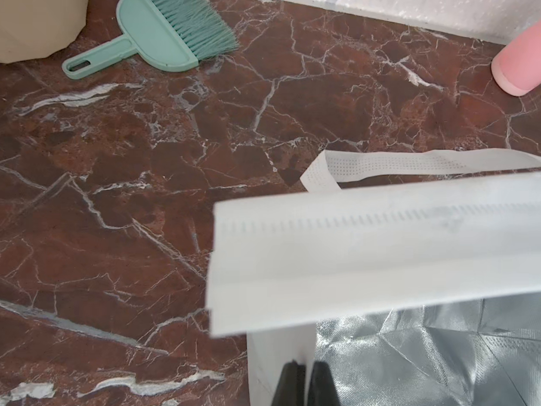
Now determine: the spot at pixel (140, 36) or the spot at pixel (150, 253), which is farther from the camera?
the spot at pixel (140, 36)
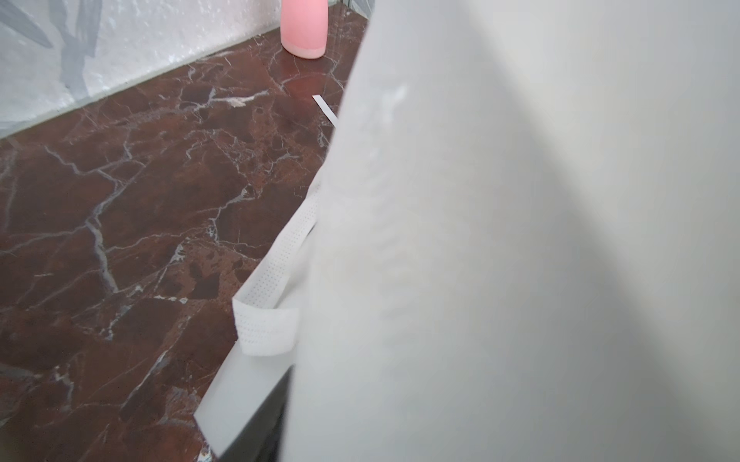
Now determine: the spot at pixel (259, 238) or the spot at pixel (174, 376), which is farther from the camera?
the spot at pixel (259, 238)
